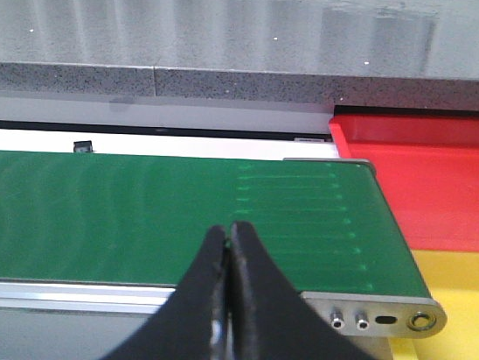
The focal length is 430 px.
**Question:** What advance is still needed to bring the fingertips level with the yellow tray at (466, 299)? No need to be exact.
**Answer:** Roughly 17 cm.

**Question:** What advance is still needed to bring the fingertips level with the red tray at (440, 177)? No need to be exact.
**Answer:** Roughly 34 cm.

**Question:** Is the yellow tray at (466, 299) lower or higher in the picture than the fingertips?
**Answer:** In the picture, the yellow tray at (466, 299) appears lower than the fingertips.

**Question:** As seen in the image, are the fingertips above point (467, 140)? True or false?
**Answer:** False.

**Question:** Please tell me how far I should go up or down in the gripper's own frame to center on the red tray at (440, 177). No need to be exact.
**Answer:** The gripper's vertical error to the red tray at (440, 177), expressed in its own frame, is 14 cm down.

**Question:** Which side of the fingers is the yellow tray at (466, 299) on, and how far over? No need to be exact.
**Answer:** 18 cm to the right to line up with the yellow tray at (466, 299).

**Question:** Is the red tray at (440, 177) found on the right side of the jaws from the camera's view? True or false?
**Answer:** True.

